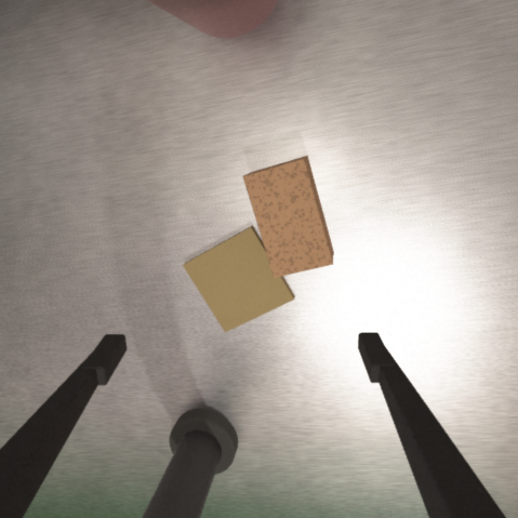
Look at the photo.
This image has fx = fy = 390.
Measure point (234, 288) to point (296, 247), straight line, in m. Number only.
0.106
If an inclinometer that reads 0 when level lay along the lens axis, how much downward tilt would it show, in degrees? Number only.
68
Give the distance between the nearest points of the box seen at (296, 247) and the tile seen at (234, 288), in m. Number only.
0.005
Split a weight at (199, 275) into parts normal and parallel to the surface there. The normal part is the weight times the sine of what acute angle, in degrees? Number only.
90
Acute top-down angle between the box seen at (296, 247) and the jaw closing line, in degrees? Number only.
74
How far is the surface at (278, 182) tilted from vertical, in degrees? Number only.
90
